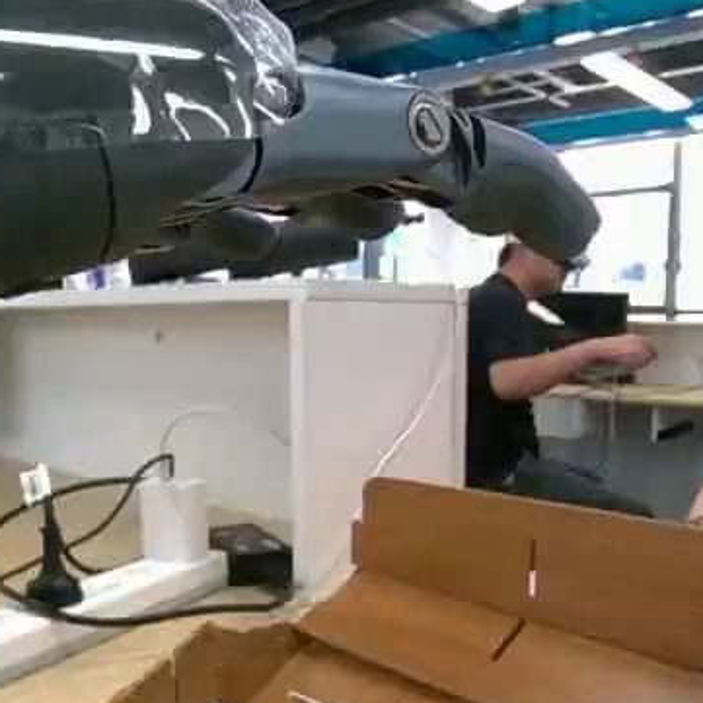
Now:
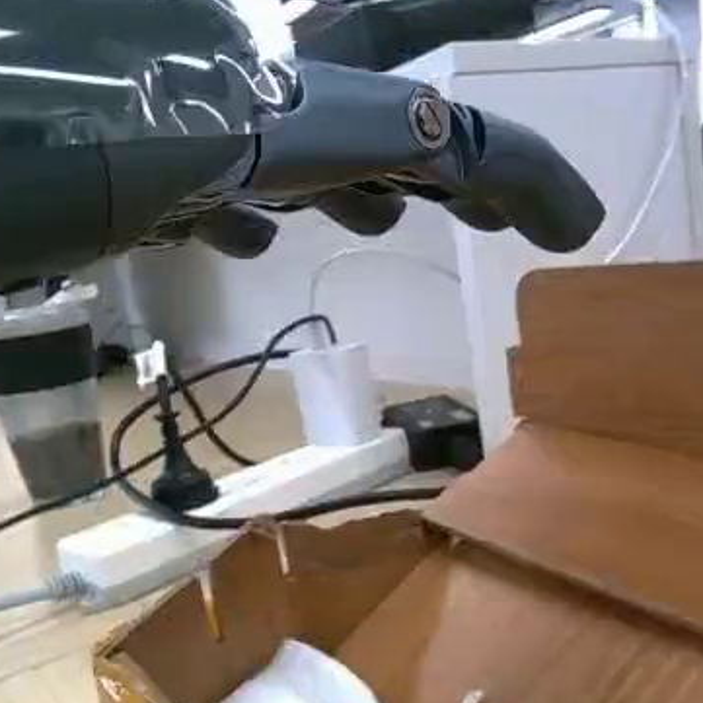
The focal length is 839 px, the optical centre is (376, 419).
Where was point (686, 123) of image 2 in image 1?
[457, 346]
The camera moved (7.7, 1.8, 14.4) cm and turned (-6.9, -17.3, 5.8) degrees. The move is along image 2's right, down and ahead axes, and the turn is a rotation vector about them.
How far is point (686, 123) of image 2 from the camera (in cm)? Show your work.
Match in image 1: (457, 346)
Lens distortion: small
Without the rotation = (457, 346) rotated by (6.9, 17.3, -5.8) degrees = (719, 210)
Parallax in y = 210 - 123 = 87 px
Pixels from centre = 210 - 419 = -209 px
Depth = (focal length * move down - pixels from centre * move ahead) / parallax = (839 * 1.8 - (-209) * 14.4) / 87 = (1510.2 - (-3009.6)) / 87 = 4519.8 / 87 = 52.0 cm
